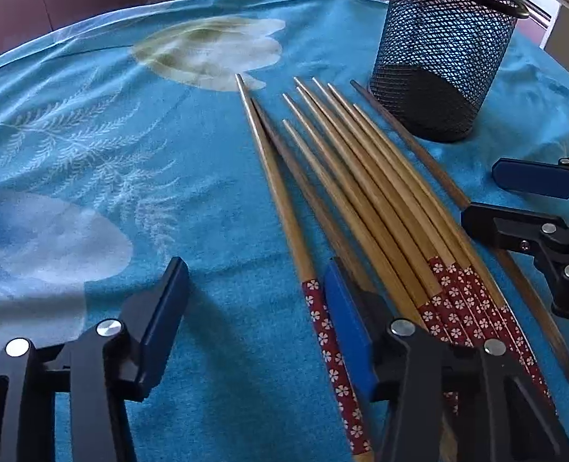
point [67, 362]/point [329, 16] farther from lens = Point [329, 16].
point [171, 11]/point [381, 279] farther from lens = Point [171, 11].
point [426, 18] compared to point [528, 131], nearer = Point [426, 18].
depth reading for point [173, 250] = 5 inches.
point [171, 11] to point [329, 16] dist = 6 inches.
